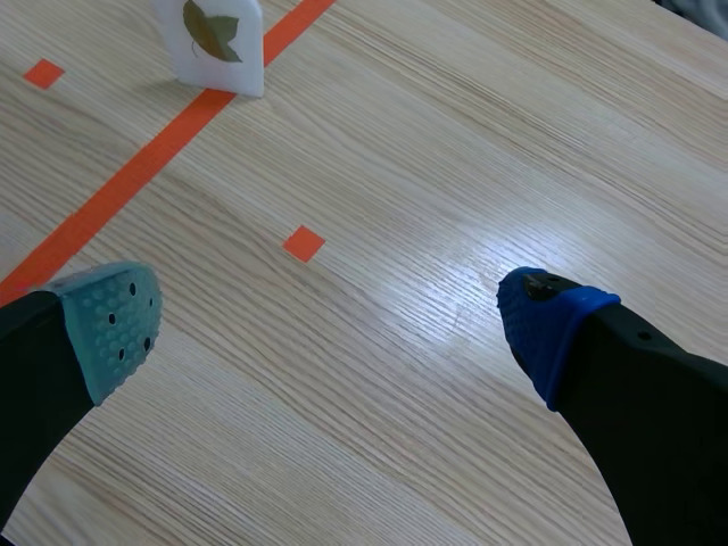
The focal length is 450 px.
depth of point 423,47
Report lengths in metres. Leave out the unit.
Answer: 0.363
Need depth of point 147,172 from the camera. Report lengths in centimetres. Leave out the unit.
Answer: 28.8
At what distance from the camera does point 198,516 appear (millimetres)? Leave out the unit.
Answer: 226
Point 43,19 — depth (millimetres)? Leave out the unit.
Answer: 317
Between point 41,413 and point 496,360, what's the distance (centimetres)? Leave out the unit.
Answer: 24.3
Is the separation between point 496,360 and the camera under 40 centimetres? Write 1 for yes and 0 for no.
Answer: 1
